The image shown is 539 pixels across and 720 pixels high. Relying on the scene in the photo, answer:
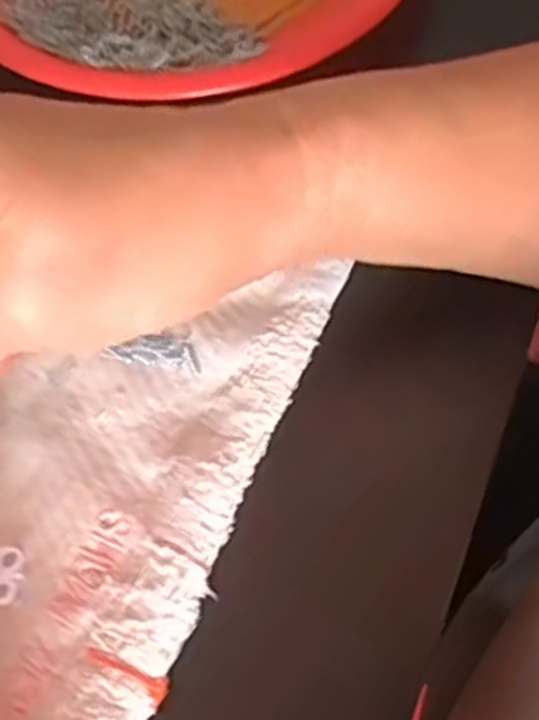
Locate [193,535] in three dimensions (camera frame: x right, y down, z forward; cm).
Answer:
(-2.4, 5.4, 26.9)

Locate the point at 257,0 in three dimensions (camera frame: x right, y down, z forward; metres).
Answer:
(-0.005, -0.163, 0.392)

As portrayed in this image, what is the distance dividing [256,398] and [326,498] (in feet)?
0.391

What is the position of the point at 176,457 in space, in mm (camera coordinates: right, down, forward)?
(-30, 32, 284)

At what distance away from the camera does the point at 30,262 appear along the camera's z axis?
0.177 meters

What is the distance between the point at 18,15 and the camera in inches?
15.03

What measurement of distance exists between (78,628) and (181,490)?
0.167 feet

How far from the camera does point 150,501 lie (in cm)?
27.7

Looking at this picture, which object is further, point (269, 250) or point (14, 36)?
point (14, 36)

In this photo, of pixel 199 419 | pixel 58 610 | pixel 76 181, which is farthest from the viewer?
pixel 199 419

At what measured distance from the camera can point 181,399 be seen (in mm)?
299

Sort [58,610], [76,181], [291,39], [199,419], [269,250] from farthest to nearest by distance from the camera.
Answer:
[291,39] → [199,419] → [58,610] → [269,250] → [76,181]

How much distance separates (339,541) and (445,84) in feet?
0.719

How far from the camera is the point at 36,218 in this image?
17.6 cm

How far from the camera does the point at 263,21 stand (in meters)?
0.385

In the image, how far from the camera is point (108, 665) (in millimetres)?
253

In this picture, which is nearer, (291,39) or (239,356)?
(239,356)

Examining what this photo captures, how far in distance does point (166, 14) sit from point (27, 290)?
25.2cm

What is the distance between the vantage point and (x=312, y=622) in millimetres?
382

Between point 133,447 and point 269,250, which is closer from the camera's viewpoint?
point 269,250

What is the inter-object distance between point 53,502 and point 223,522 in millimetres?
57

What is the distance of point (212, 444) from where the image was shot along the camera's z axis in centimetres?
28.6

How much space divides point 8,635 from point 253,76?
0.226m
